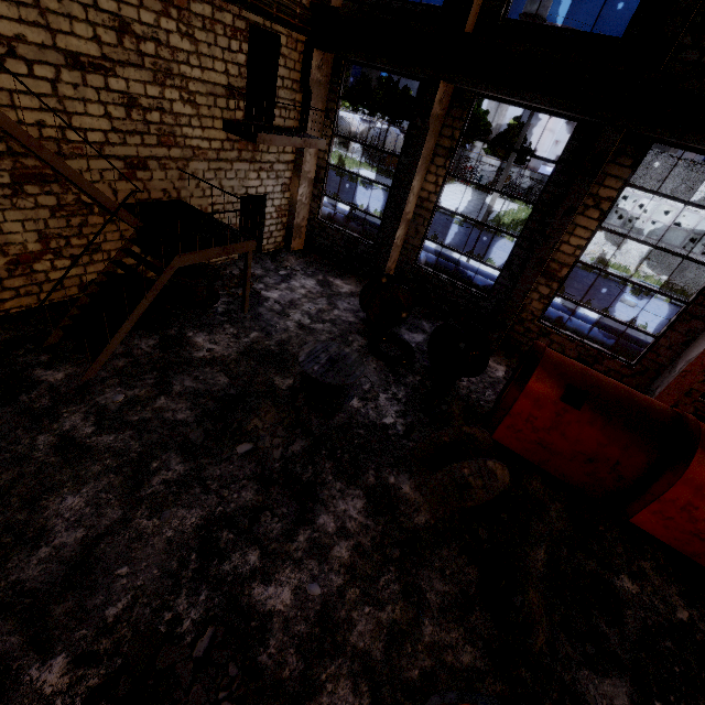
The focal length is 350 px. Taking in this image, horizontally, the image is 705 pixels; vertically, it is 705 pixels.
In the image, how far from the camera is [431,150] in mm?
10711

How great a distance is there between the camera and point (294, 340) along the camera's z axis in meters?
9.68

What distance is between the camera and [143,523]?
5.19m

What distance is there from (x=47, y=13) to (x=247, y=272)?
5.63 metres

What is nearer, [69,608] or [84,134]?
[69,608]

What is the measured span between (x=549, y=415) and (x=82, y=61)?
463 inches

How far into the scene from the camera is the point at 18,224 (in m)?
7.34

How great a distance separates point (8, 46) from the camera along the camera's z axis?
6074 millimetres

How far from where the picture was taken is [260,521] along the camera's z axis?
18.3 feet

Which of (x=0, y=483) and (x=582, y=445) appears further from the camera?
(x=582, y=445)

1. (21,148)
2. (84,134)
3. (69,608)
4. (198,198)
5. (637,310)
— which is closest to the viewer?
(69,608)

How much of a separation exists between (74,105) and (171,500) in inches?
316

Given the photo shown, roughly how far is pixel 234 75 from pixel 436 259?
9.72 meters

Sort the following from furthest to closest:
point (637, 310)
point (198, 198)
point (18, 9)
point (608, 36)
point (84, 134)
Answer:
point (637, 310) > point (198, 198) > point (608, 36) > point (84, 134) > point (18, 9)

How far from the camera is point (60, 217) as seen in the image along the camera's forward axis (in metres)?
7.88

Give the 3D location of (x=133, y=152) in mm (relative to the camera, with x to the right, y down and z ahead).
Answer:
(-5229, -4781, 8430)

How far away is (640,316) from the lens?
1991cm

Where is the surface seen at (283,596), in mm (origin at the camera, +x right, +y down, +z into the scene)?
(-953, 3377, 4879)

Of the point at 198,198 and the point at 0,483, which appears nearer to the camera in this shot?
the point at 0,483

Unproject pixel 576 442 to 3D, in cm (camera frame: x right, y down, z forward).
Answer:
(459, 184, 722)

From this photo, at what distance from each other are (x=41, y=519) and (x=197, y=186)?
8869 mm

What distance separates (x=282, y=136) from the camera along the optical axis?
33.0ft

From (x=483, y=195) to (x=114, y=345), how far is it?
151ft
